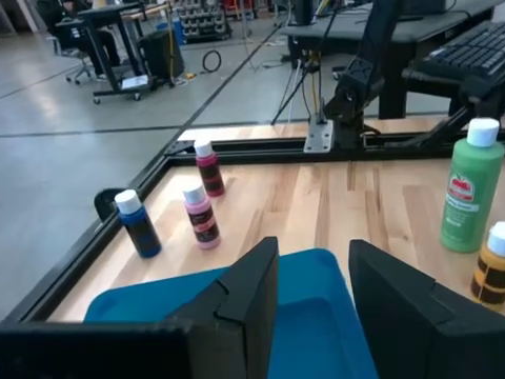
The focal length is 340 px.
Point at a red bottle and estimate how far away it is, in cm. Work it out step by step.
Position in the image: (206, 157)
Opposite edges: (201, 139), (215, 196)
Size in pixels = √((215 − 201)² + (196 − 139)²) = 59 px
Physical size ≈ 10.2 cm
Distance from the camera = focal length × physical size / size in pixels = 340 × 10.2 / 59 = 58.8 cm
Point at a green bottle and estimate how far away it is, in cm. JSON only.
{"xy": [477, 151], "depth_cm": 35.4}
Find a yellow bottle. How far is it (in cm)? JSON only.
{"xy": [501, 254], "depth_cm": 31.0}
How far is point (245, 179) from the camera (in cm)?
62.9
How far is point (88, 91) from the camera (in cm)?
442.0
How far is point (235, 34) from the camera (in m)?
5.63
